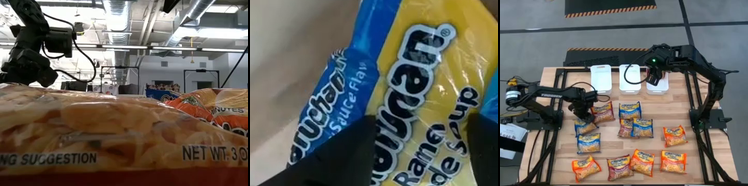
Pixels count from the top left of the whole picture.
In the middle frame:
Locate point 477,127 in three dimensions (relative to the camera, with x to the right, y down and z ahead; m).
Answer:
(0.032, 0.011, 0.092)

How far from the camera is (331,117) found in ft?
0.339

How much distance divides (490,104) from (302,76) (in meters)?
0.070

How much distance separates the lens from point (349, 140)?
8.3 centimetres

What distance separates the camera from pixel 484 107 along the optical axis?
0.333ft

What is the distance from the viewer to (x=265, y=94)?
11.9 centimetres

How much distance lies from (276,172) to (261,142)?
0.068ft

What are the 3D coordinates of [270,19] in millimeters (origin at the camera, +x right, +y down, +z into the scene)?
(-35, -25, 102)

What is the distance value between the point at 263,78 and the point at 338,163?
59 millimetres

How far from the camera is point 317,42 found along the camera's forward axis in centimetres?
11.0

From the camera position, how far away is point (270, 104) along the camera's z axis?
0.401ft

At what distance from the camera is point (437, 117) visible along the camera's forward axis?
3.97 inches

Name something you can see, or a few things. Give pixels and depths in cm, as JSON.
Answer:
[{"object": "blue soy-sauce packet", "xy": [416, 82], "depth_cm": 9.7}]

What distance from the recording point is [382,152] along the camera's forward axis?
10.4 centimetres

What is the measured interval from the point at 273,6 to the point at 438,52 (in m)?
0.056
